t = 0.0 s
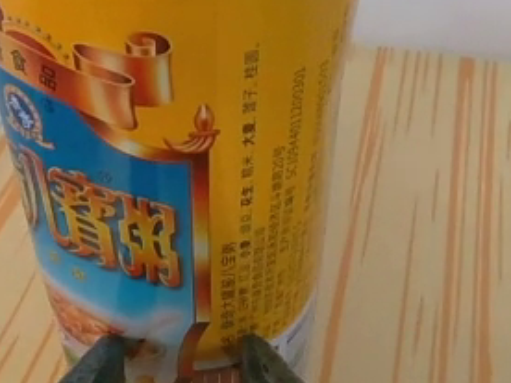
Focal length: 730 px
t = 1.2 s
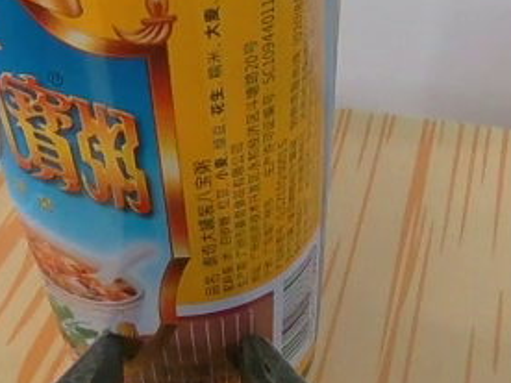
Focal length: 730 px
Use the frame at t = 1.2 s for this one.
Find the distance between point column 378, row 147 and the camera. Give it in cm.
23.6 cm
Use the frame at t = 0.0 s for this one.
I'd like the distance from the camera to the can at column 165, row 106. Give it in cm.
10.1 cm
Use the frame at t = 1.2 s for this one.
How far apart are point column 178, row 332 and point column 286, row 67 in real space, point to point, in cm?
5.5 cm
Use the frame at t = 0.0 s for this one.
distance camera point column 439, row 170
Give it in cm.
25.9 cm
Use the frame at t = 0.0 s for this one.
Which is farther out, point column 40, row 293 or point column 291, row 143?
point column 40, row 293
